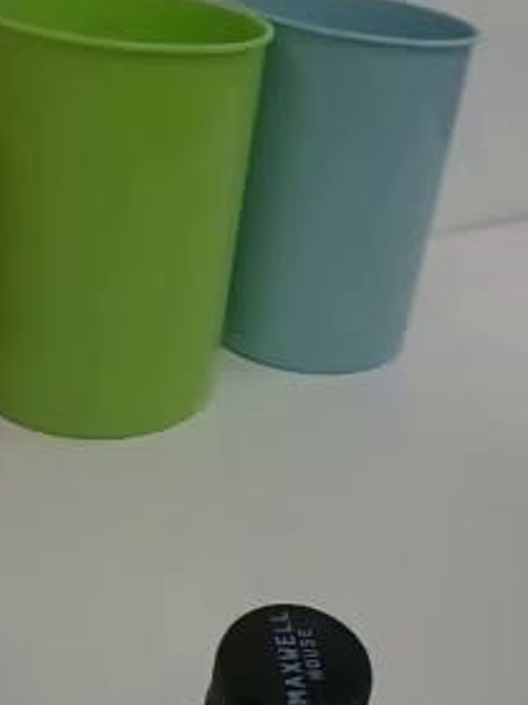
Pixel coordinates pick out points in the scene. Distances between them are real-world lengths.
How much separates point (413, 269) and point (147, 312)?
205 mm

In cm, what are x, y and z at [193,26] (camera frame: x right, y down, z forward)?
(-4.2, -19.4, 58.0)

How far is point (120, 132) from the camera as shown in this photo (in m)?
0.474

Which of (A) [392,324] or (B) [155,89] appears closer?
(B) [155,89]

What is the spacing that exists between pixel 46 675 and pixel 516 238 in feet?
2.144

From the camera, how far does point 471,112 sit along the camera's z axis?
839 millimetres

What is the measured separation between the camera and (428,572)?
1.614 ft

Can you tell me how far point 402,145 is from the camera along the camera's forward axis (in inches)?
23.19

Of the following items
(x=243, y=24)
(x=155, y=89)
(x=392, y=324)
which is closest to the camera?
(x=155, y=89)

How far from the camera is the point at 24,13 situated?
21.71 inches

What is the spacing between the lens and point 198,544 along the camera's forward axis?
1.621 ft

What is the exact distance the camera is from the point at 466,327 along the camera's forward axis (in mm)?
750

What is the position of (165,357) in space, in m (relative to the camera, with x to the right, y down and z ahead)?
(-0.055, 0.002, 0.554)

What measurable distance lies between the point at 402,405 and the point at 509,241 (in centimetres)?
34.0

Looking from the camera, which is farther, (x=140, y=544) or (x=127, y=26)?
(x=127, y=26)

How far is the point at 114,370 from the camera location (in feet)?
1.782

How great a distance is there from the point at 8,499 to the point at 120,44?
23.2cm

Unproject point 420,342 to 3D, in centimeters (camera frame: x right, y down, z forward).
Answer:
(11.4, -0.8, 72.0)

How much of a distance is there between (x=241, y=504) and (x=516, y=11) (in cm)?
51.2

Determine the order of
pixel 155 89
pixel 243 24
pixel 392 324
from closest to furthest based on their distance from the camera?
pixel 155 89 → pixel 243 24 → pixel 392 324

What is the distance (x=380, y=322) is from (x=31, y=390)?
233 millimetres

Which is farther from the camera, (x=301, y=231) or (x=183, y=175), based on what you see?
(x=301, y=231)

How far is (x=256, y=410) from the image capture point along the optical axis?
2.000 ft
